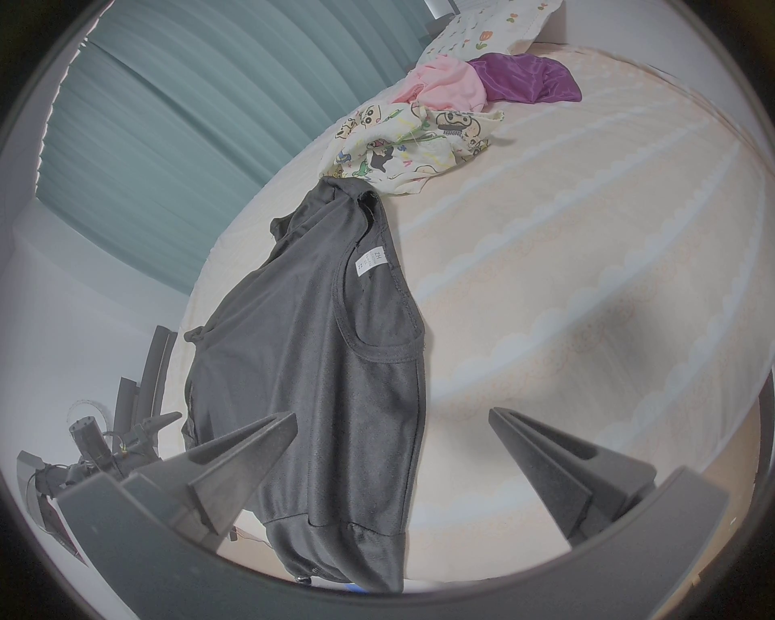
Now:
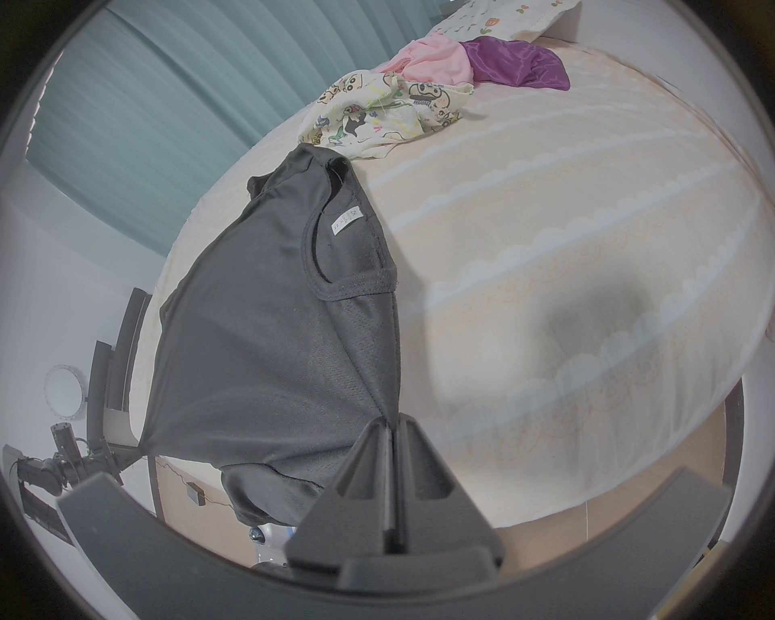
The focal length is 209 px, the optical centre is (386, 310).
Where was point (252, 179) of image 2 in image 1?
[274, 221]
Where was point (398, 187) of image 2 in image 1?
[444, 227]
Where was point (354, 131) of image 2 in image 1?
[382, 166]
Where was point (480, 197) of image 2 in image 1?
[536, 236]
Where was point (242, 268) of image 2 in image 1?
[279, 318]
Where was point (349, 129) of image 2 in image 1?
[375, 164]
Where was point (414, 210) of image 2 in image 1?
[470, 253]
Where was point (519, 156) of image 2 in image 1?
[562, 185]
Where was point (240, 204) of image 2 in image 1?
[264, 246]
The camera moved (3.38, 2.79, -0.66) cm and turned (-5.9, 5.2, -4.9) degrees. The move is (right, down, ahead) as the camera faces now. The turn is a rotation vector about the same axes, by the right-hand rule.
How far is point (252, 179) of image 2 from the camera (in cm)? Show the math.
Same point in image 1: (274, 221)
Lens distortion: too large to triangulate
Depth ≈ 33.0 cm
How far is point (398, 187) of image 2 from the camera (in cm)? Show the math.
Same point in image 1: (444, 227)
Lens distortion: too large to triangulate
Depth ≈ 18.7 cm
